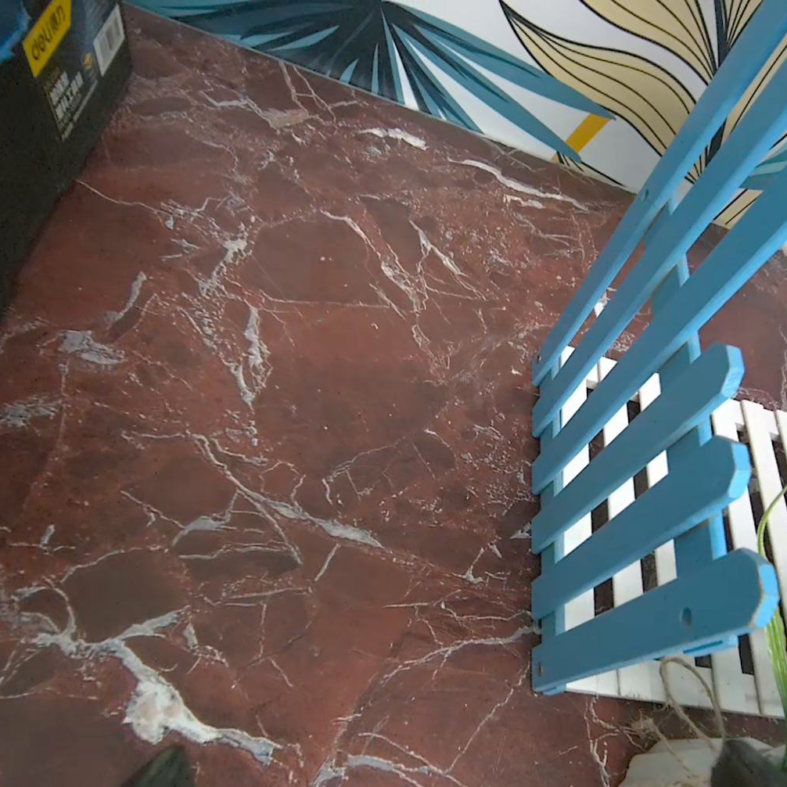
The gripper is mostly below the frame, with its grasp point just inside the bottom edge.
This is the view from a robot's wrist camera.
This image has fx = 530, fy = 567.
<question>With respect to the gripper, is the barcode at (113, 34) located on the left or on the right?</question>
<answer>I'd say left.</answer>
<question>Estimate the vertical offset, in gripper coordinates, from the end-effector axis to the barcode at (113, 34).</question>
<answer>You'd move 0.165 m up.</answer>
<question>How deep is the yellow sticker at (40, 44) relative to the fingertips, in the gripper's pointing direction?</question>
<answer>Roughly 0.262 m ahead of the tips.</answer>
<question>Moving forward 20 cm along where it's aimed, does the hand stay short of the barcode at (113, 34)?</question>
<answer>yes</answer>
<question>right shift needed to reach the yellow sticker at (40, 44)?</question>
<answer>no</answer>
